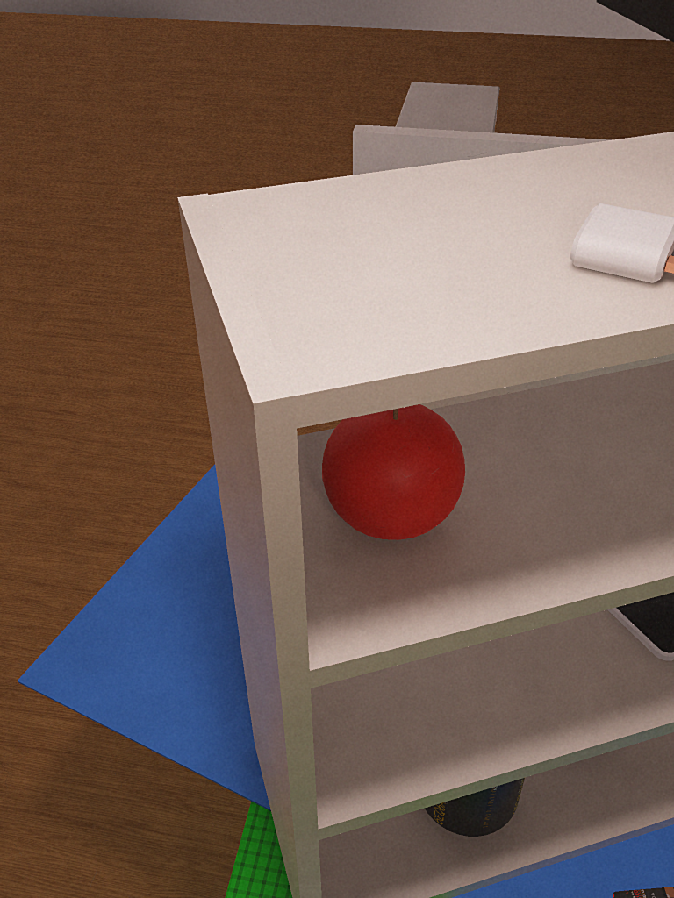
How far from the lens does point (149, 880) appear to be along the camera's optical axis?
126.6cm

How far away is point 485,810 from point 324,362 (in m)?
0.46

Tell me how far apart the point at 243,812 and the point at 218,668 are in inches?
25.79

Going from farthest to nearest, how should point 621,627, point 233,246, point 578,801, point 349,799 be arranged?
point 578,801 > point 621,627 > point 349,799 > point 233,246

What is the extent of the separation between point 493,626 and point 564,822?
34.1 cm

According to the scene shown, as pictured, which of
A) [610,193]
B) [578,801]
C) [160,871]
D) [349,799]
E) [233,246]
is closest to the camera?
[233,246]

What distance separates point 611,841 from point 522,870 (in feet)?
0.25

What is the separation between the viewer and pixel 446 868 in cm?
64.7

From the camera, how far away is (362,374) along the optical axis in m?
0.30

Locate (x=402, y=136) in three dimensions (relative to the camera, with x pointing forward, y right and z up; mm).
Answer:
(874, 67, 321)

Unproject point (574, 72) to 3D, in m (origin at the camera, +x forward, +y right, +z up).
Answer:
(3.980, 1.108, 1.759)

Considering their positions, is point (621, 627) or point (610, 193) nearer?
point (610, 193)

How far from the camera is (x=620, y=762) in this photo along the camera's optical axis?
710 millimetres

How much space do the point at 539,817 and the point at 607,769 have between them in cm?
7.5

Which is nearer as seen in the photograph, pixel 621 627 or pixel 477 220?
pixel 477 220

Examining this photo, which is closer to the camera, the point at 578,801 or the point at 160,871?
the point at 578,801

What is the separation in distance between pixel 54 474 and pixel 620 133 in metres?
2.66

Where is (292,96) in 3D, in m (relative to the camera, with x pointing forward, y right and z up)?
(3.778, -0.196, 1.565)

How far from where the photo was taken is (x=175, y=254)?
2.70m

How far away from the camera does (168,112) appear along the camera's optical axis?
3.64 meters

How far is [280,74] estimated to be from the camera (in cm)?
400.3

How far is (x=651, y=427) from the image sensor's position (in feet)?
1.74

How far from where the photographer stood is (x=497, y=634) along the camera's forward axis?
42.7 cm
